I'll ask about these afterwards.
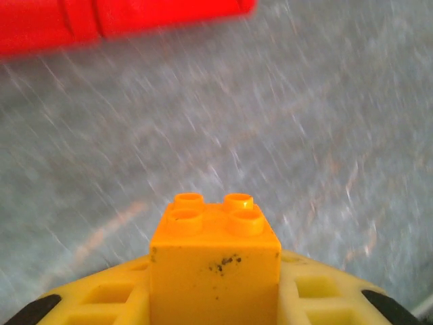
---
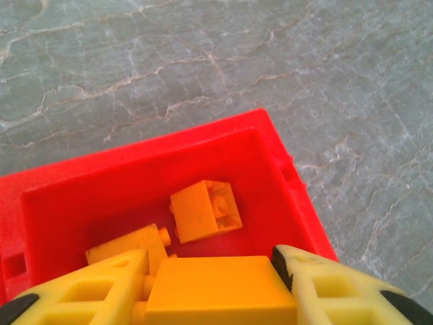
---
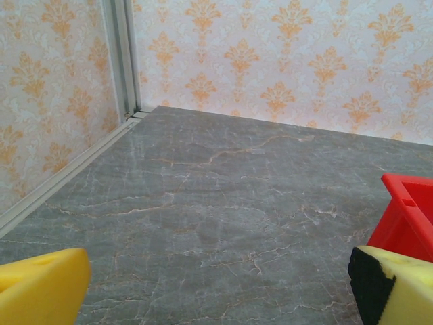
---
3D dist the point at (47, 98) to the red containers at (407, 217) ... 42 cm
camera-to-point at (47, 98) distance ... 36 cm
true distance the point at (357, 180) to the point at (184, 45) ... 36 cm
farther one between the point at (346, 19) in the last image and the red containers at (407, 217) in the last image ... The point at (346, 19) in the last image
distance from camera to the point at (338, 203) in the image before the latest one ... 20 cm
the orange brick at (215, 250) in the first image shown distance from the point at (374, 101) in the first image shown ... 31 cm
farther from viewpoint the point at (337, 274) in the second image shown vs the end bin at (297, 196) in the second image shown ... The end bin at (297, 196) in the second image shown
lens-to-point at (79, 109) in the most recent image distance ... 42 cm
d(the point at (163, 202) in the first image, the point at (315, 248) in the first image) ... 15 cm
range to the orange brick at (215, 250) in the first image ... 7 cm
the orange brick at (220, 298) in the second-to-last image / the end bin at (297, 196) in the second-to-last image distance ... 7 cm
